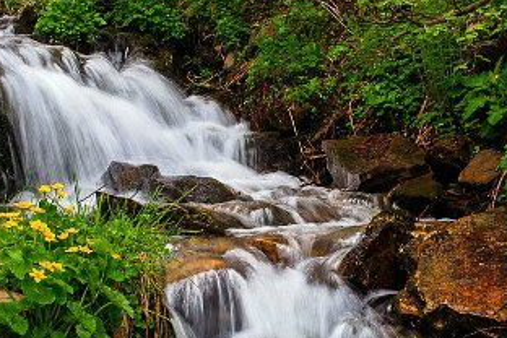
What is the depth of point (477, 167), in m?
6.72
